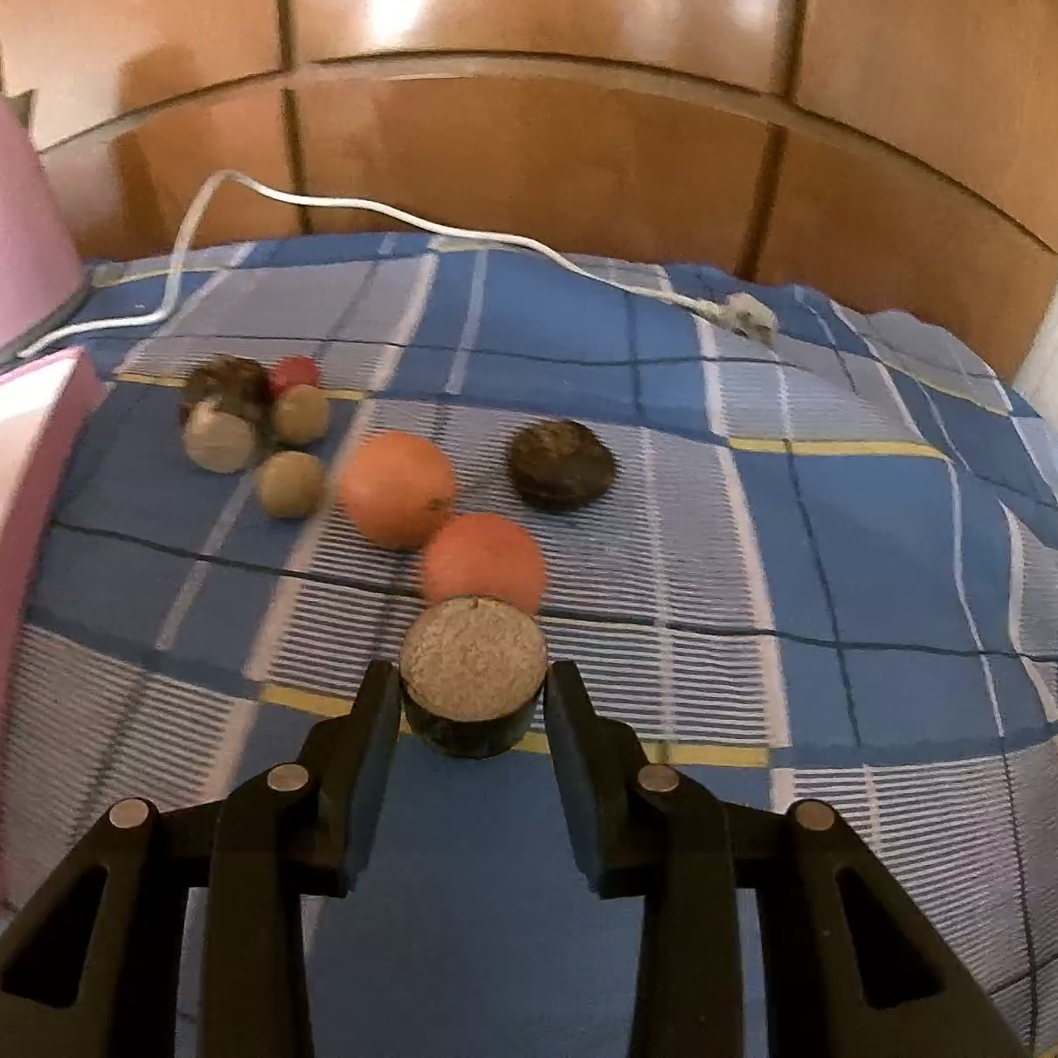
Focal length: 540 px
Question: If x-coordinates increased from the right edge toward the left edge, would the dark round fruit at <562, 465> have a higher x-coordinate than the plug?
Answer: yes

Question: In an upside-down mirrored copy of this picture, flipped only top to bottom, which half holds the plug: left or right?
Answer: right

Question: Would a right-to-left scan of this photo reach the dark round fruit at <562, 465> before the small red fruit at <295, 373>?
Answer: yes

